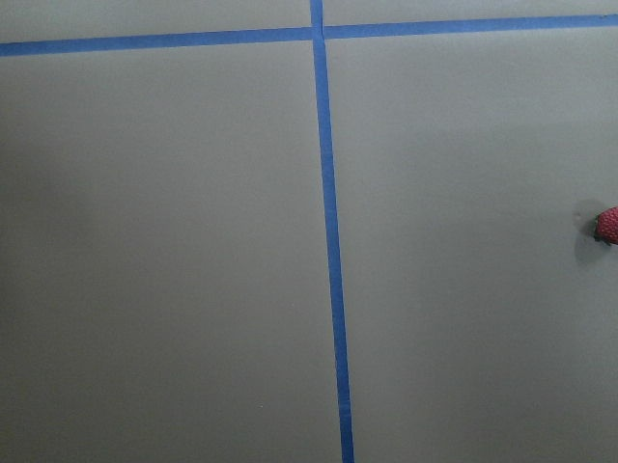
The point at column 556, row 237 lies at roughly 0.37 m from the camera.
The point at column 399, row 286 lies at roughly 0.36 m from the camera.
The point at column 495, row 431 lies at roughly 0.38 m from the camera.
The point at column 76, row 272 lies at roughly 0.35 m from the camera.
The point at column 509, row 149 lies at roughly 0.36 m from the camera.
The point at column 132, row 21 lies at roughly 0.34 m from the camera.
